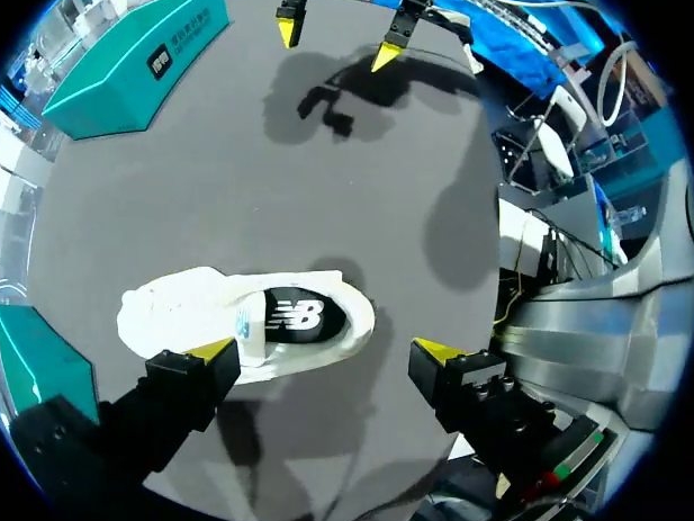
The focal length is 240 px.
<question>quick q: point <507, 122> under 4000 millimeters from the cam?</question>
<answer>Yes</answer>
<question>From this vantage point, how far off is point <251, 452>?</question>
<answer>226 millimeters</answer>
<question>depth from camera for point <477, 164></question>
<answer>341 millimeters</answer>
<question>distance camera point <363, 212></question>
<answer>292 millimeters</answer>
